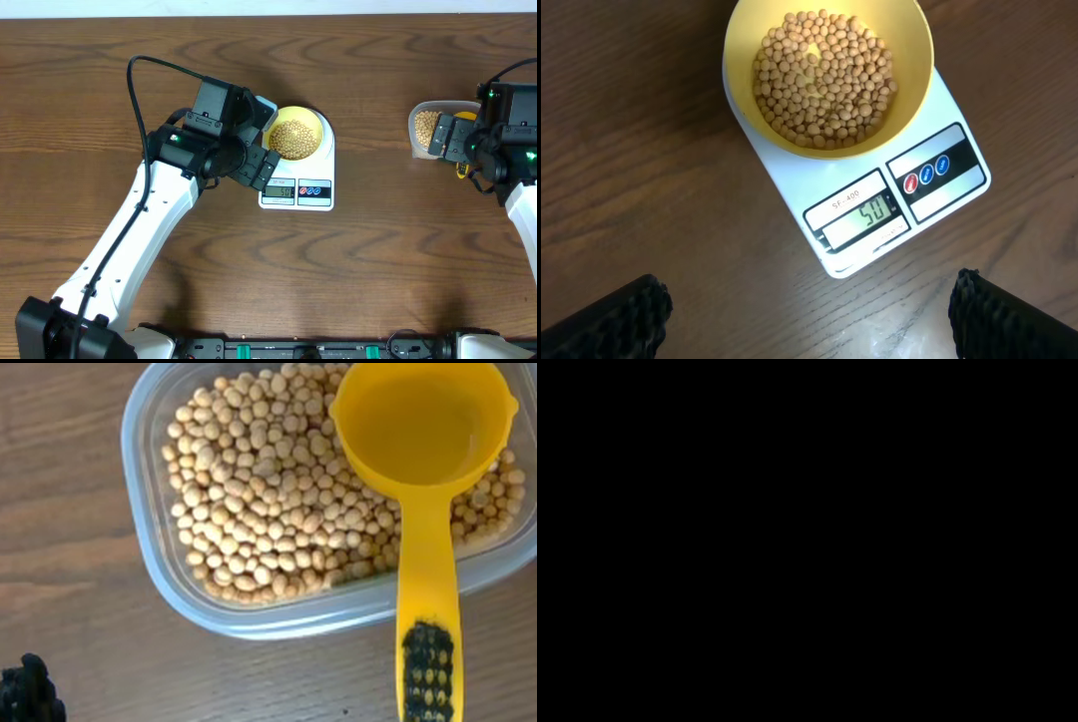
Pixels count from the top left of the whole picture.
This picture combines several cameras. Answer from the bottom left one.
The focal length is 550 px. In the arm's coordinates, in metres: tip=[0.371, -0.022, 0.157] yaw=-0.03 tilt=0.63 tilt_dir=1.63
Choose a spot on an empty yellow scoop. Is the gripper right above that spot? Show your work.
Empty yellow scoop: pixel (421, 459)
Where the gripper would land: (336, 648)
Offset right in the image ~ 0.033 m
Offset up in the image ~ 0.074 m
Image right, in the arm's axes = (cos(yaw), sin(yaw)) = (cos(-0.03), sin(-0.03)) = (1.000, -0.030)
Image up, in the arm's axes = (-sin(yaw), cos(yaw)) = (0.030, 1.000)
Move = offset right * image right + offset up * image up = 0.033 * (1.000, -0.030) + 0.074 * (0.030, 1.000) = (0.035, 0.073) m
New position = tip + move = (0.371, -0.022) + (0.035, 0.073) = (0.406, 0.051) m
Distance to move = sqrt(0.035**2 + 0.073**2) = 0.081 m
Lined up (within 0.02 m)? 0.081 >= 0.02, so no
